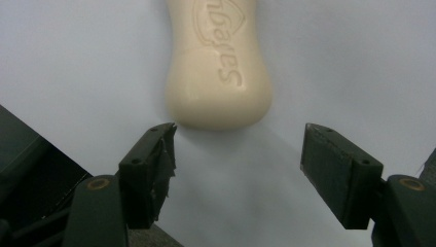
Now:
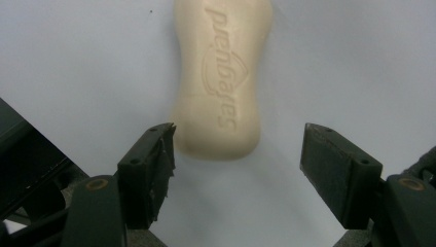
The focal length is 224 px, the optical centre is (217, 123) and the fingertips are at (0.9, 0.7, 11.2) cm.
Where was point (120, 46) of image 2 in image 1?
[110, 28]
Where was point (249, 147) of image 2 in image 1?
[260, 108]
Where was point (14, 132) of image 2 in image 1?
[33, 149]
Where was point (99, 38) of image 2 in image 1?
[89, 24]
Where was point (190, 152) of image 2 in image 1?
[190, 123]
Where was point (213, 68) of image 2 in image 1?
[204, 16]
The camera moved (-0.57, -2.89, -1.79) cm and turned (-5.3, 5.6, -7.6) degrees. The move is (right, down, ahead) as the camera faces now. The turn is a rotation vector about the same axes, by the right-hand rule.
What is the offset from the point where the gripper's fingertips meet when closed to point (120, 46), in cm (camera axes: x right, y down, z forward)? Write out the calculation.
In image 1: (110, 28)
Lens distortion: small
With the camera's turn undone = (110, 28) rotated by (5.3, -5.6, 7.6) degrees = (92, -20)
Parallax in y = -20 − 46 = -66 px
Pixels from centre = -20 − 123 = -143 px
Depth = (focal length × move down − pixels from centre × move ahead) / parallax = (224 × (-2.89) − (-143) × (-1.79)) / (-66) = (-647.36 − 255.97) / (-66) = -903.33 / (-66) = 13.7 cm
Right of the camera = (x − centre x) × depth / focal length = (120 − 217) × 13.7 / 224 = -5.9 cm
Down from the camera = (y − centre y) × depth / focal length = (46 − 123) × 13.7 / 224 = -4.7 cm
Offset = (right, down, depth) − fingertips = (-5.9, -4.7, 13.7) − (0.9, 0.7, 11.2) = (-6.8, -5.4, 2.5) cm
Between the fingers? no
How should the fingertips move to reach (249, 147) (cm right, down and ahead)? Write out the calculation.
In image 1: (260, 108)
Lens distortion: small
With the camera's turn undone = (260, 108) rotated by (5.3, -5.6, 7.6) degrees = (241, 92)
Parallax in y = 92 − 147 = -55 px
Pixels from centre = 92 − 123 = -31 px
Depth = (focal length × move down − pixels from centre × move ahead) / parallax = (224 × (-2.89) − (-31) × (-1.79)) / (-55) = (-647.36 − 55.49) / (-55) = -702.85 / (-55) = 12.8 cm
Right of the camera = (x − centre x) × depth / focal length = (249 − 217) × 12.8 / 224 = 1.8 cm
Down from the camera = (y − centre y) × depth / focal length = (147 − 123) × 12.8 / 224 = 1.4 cm
Offset = (right, down, depth) − fingertips = (1.8, 1.4, 12.8) − (0.9, 0.7, 11.2) = (0.9, 0.7, 1.6) cm
Between the fingers? maybe
